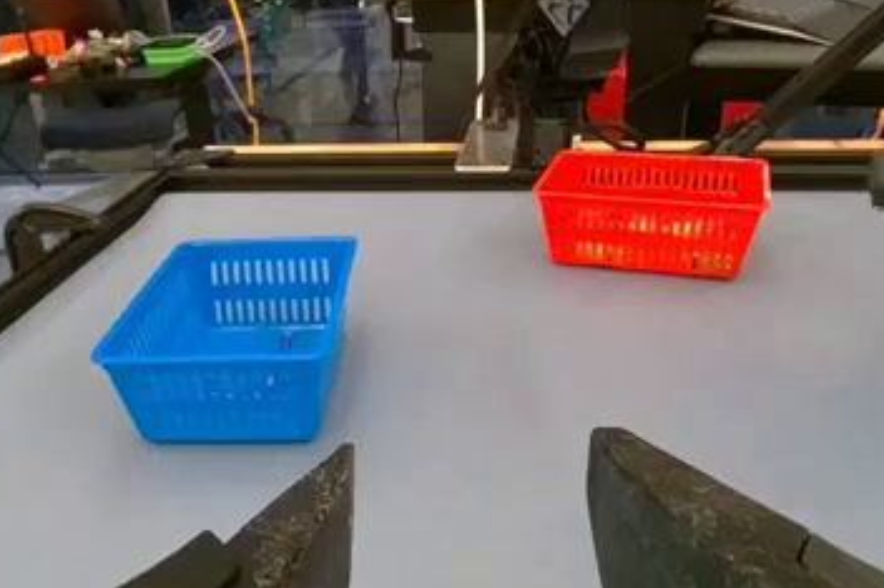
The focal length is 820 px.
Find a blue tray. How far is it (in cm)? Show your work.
Pixel: (239, 395)
Endpoints: (101, 339), (340, 339)
Size in pixels = 340 - 101 = 239 px
True size ~ 11.7 cm
Depth = focal length * true size / size in pixels = 820 * 11.7 / 239 = 40.1 cm
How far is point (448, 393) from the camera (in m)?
0.437
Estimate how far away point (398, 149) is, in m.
0.823
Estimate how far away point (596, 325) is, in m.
0.494
